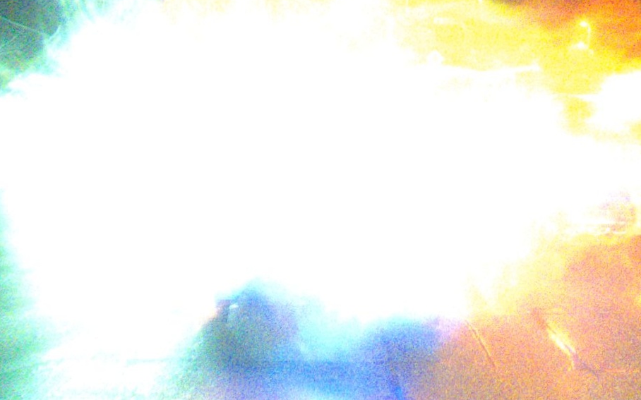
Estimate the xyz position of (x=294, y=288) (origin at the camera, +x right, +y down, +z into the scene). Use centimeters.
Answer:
(-17, 56, 767)

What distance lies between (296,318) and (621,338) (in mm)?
2242

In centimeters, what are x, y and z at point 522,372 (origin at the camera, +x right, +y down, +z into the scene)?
(123, 100, 695)

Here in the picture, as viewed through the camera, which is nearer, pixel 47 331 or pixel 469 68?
pixel 47 331

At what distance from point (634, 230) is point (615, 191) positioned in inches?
17.0

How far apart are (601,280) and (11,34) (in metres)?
37.6

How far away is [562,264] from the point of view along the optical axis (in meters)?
11.6

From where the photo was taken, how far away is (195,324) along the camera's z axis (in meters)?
7.68

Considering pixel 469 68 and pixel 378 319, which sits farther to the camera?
pixel 469 68

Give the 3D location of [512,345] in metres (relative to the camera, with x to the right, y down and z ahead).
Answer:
(1.29, 0.93, 7.67)

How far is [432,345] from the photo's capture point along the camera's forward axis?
7.64m

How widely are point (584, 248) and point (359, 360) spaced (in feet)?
16.5

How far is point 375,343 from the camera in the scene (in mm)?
7643

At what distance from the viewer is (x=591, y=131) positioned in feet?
38.6

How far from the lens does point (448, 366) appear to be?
7.50m

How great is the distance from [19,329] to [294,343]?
79.9 inches

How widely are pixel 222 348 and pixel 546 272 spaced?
183 inches

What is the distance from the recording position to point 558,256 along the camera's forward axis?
12.1m

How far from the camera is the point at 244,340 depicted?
777 centimetres

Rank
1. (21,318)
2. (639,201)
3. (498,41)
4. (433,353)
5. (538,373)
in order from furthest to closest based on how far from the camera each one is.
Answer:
(498,41) > (639,201) > (21,318) > (433,353) > (538,373)

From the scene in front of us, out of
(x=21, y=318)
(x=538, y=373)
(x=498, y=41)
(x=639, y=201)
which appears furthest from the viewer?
(x=498, y=41)

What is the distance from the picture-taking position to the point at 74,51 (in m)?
64.9

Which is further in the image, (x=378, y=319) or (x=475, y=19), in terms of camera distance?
(x=475, y=19)
